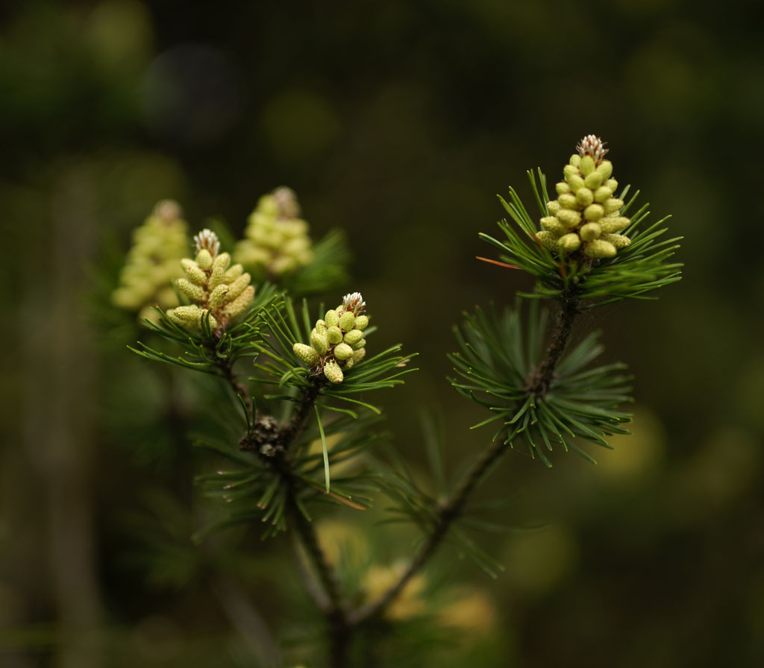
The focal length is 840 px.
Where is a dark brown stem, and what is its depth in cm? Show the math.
Pixel: (477, 470)
Endpoints: (359, 623), (577, 303)
Size in the image = √((577 − 359)² + (623 − 303)²) = 387 px
Actual size ≈ 12.6 cm
Depth = focal length × actual size ÷ size in the image = 840 × 12.6 ÷ 387 = 27.3 cm
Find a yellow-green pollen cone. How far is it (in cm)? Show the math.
Pixel: (585, 206)
Endpoints: (580, 253), (593, 134)
Size in the image = √((593 − 580)² + (253 − 134)²) = 120 px
Actual size ≈ 3.3 cm
Depth = focal length × actual size ÷ size in the image = 840 × 3.3 ÷ 120 = 23.1 cm
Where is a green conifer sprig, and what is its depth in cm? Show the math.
Pixel: (580, 268)
Endpoints: (481, 233), (680, 273)
Size in the image = √((680 − 481)² + (273 − 233)²) = 203 px
Actual size ≈ 5.7 cm
Depth = focal length × actual size ÷ size in the image = 840 × 5.7 ÷ 203 = 23.6 cm
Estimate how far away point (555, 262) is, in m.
0.238
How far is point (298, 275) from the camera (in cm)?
30.6
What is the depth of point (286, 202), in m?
0.300
